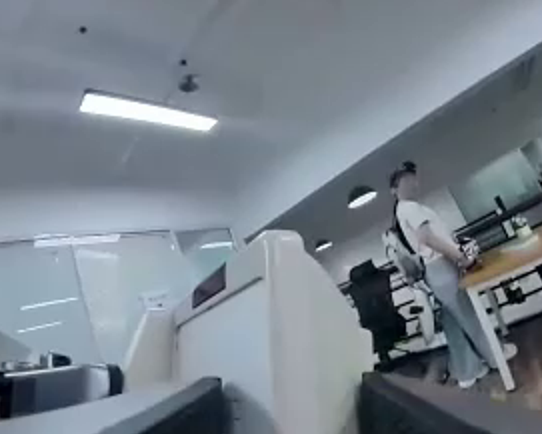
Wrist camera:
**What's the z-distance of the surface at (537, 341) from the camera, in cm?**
It's 172.5cm away.

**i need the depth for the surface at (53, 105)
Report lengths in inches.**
Close to 108.6in.

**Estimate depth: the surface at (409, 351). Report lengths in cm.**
It's about 279.2cm away.

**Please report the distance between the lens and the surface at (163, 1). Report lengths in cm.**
Roughly 238.9cm.

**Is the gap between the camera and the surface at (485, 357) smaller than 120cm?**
Nope.

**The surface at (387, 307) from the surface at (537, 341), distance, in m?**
It's about 1.374m.

